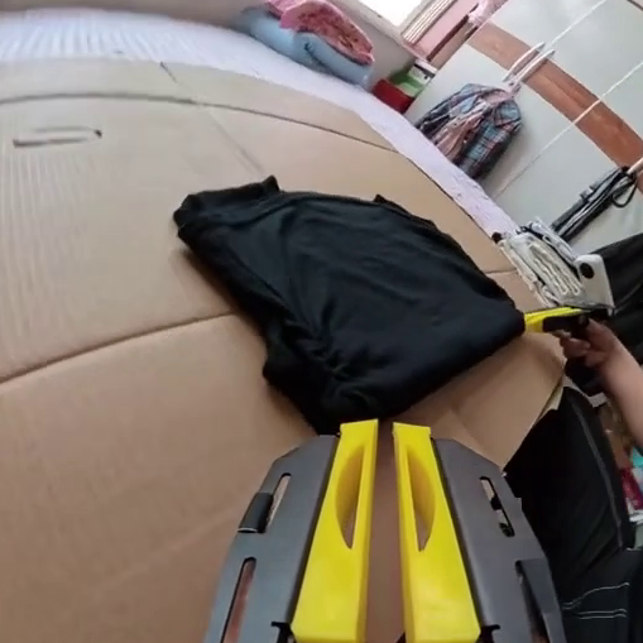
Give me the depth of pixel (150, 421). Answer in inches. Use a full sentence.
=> Pixel (150, 421) sits 12.9 in from the camera.
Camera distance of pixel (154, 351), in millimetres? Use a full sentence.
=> Pixel (154, 351) sits 383 mm from the camera.
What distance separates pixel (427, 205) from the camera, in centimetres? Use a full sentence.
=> Pixel (427, 205) appears at a camera distance of 126.9 cm.
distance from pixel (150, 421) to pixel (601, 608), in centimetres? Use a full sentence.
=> The Euclidean distance from pixel (150, 421) to pixel (601, 608) measures 87.7 cm.
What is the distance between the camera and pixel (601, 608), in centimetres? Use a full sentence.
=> Pixel (601, 608) is at a depth of 40.0 cm.
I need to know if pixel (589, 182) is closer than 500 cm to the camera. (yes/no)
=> yes
